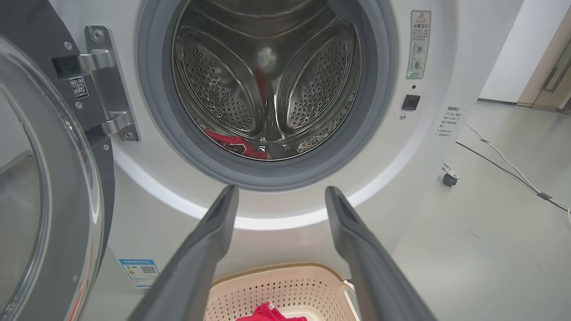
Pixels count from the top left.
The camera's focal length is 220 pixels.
### Can you see the basket?
Yep

### What's the camera depth reading for the spot at column 424, row 137? A rough figure will do.
Approximately 315mm

### Is the spot at column 485, row 212 more than 600mm from where the picture was taken?
Yep

